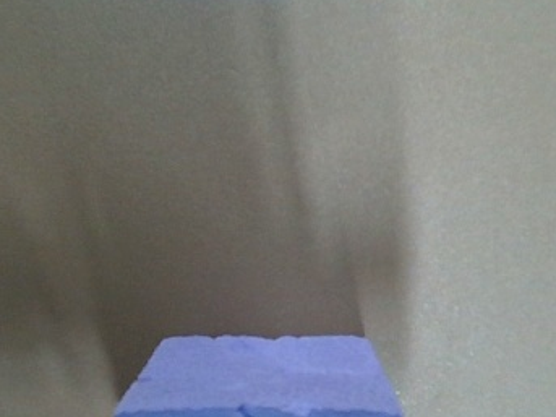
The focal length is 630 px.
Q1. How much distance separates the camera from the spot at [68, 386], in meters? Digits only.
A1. 0.180

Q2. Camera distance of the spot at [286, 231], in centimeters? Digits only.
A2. 17.2

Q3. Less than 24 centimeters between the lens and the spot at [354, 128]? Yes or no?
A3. yes

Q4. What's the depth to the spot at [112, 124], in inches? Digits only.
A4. 6.6

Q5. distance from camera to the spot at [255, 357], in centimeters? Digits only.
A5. 14.8

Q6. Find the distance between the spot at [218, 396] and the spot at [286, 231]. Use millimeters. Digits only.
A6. 60

